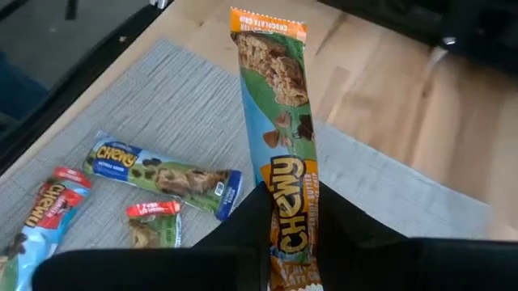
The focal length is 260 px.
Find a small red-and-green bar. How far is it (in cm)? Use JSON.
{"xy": [154, 225], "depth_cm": 20.0}
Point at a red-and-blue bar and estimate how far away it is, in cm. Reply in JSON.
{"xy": [43, 209], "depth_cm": 19.5}
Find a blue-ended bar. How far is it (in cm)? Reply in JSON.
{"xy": [163, 175], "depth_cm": 21.2}
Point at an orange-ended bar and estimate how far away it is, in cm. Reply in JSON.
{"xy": [281, 137], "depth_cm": 9.5}
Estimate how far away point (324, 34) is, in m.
0.307
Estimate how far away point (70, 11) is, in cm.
30.3
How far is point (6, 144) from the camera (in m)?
0.234
